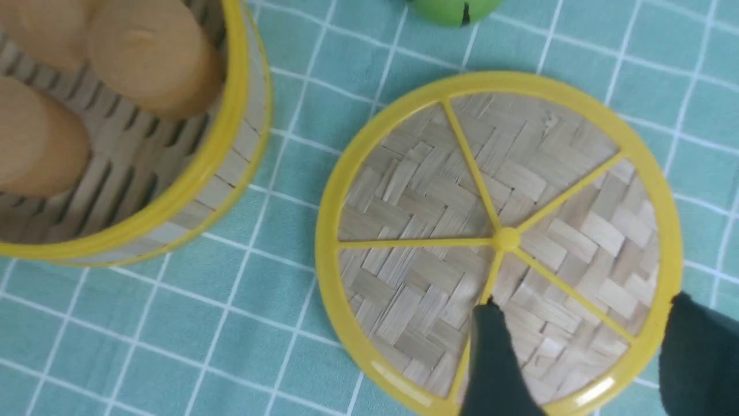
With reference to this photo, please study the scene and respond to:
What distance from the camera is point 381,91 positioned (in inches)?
13.66

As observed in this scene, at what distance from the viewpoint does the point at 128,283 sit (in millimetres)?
343

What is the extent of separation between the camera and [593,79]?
34.1cm

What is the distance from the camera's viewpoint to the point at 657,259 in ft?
1.019

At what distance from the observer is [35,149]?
0.291m

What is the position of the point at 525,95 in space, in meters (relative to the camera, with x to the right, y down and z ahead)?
(0.088, -0.075, 0.321)

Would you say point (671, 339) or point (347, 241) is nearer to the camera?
point (671, 339)

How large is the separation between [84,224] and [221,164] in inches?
3.83

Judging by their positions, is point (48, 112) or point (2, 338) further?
point (2, 338)

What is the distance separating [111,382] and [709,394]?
343 mm

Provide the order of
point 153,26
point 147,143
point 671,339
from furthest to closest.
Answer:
1. point 147,143
2. point 153,26
3. point 671,339

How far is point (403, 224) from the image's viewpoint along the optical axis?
0.310 m

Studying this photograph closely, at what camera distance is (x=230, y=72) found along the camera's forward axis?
288 mm

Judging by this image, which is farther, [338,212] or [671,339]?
[338,212]

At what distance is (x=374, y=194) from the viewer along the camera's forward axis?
0.317 meters

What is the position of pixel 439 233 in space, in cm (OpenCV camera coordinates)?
(3.4, 0.9, 30.5)

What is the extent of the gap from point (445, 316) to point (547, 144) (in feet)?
0.388

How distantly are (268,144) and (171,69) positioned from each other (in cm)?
7.9

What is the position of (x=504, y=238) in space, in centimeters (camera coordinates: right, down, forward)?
(7.0, 1.2, 29.5)

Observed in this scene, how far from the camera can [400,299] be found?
309mm

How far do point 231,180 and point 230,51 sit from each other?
3.01 inches

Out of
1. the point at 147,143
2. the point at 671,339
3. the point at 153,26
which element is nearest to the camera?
the point at 671,339

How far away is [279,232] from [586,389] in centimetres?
20.9
